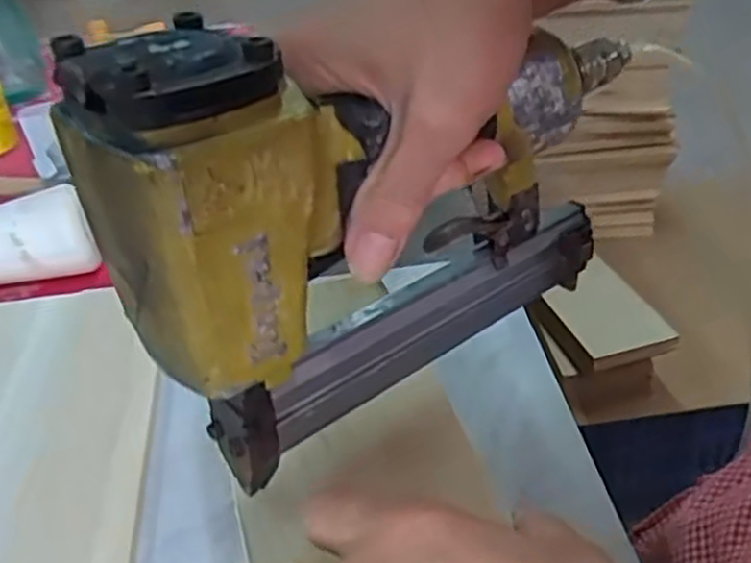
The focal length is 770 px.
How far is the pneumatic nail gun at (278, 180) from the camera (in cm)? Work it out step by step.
Opposite edges: (50, 56), (627, 56)
True span ≈ 21.6 cm
Span in pixels = 627 − 50 = 577 px
Distance = focal length × true span ÷ span in pixels = 770 × 21.6 ÷ 577 = 28.8 cm
